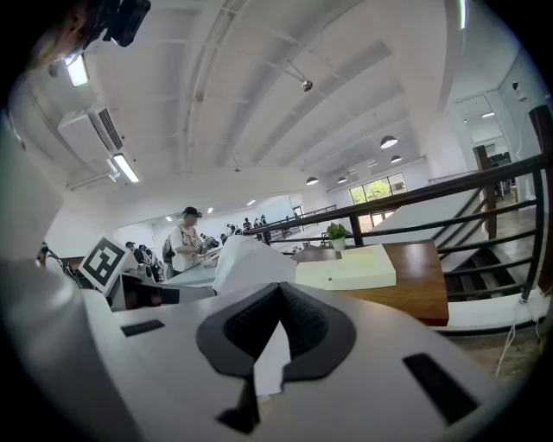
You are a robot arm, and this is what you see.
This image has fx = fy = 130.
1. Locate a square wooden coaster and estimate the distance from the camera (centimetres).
not in this picture
2. I want to know how far the paper at (245, 264) is from the camera.
23 cm
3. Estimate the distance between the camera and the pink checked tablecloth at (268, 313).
not visible
